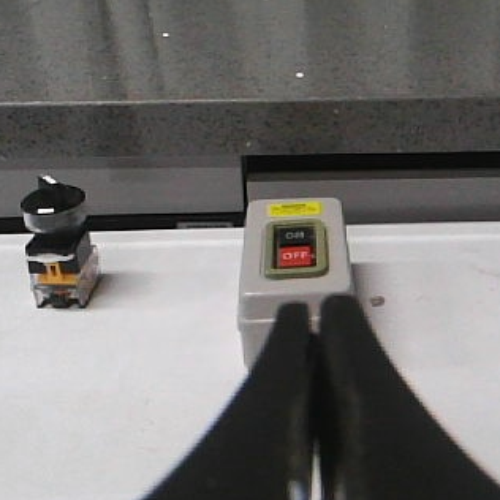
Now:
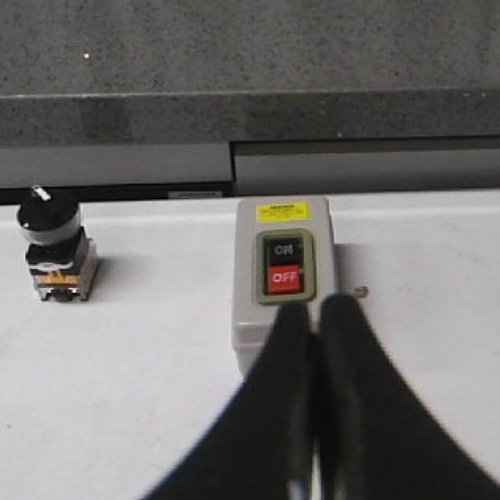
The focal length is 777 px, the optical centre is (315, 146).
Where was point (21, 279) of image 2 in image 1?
[19, 290]
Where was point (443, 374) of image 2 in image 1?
[469, 370]
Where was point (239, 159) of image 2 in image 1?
[252, 184]
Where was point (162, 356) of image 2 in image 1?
[160, 353]
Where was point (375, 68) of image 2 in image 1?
[389, 85]
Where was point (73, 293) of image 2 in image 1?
[71, 298]
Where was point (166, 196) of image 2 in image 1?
[175, 226]
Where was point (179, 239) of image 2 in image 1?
[186, 258]
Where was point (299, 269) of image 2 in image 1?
[311, 250]
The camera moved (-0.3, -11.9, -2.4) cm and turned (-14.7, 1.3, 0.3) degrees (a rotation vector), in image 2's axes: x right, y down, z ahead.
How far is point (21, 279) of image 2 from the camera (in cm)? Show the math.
Same point in image 1: (19, 290)
Lens distortion: small
With the camera's turn undone = (19, 290) rotated by (14.7, -1.3, -0.3) degrees = (3, 91)
Parallax in y = 91 − 279 = -188 px
Pixels from centre = 91 − 146 = -55 px
Depth = (focal length × move down − pixels from centre × move ahead) ÷ parallax = (777 × (-11.9) − (-55) × (-2.4)) ÷ (-188) = (-9246.3 − 132) ÷ (-188) = -9378.3 ÷ (-188) = 49.9 cm
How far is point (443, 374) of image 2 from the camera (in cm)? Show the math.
Same point in image 1: (469, 370)
Lens distortion: small
With the camera's turn undone = (469, 370) rotated by (14.7, -1.3, -0.3) degrees = (446, 164)
Parallax in y = 164 − 374 = -210 px
Pixels from centre = 164 − 146 = 18 px
Depth = (focal length × move down − pixels from centre × move ahead) ÷ parallax = (777 × (-11.9) − 18 × (-2.4)) ÷ (-210) = (-9246.3 − (-43.2)) ÷ (-210) = -9203.1 ÷ (-210) = 43.8 cm
